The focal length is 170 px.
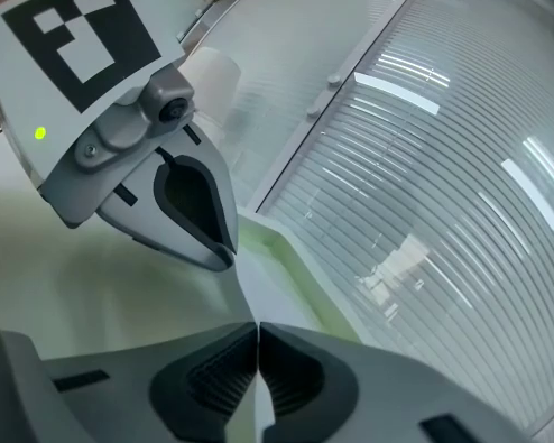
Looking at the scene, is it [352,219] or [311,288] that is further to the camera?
[352,219]

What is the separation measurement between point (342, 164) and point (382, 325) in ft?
1.114

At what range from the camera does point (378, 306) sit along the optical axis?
289mm

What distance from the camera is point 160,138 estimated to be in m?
0.081

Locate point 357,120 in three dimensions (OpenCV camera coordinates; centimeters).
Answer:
(17.4, -21.7, 32.9)

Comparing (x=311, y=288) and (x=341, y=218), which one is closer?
(x=311, y=288)

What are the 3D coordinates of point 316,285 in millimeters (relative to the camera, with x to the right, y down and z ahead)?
(60, 92, 235)

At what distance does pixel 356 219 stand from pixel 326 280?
150 millimetres

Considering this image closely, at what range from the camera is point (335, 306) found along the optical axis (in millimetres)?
208

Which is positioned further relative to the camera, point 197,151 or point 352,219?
point 352,219

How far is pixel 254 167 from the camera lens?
429mm

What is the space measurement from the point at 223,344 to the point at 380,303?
0.337m

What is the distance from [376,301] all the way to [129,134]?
1.331ft

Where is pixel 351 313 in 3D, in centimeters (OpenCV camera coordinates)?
(10.7, 12.5, 20.8)

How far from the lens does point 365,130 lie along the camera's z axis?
12.69 inches

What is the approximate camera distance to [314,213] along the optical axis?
371 mm

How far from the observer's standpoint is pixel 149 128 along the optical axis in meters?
0.068

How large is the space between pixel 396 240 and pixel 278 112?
0.397 metres

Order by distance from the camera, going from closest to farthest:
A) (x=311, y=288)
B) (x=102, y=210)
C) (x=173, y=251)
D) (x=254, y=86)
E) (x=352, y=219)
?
1. (x=102, y=210)
2. (x=173, y=251)
3. (x=311, y=288)
4. (x=352, y=219)
5. (x=254, y=86)

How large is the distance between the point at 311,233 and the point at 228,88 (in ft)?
1.394

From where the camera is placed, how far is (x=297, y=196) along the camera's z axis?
39.1 cm

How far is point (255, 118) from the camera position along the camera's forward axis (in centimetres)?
44.2

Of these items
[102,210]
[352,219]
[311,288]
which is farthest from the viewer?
[352,219]
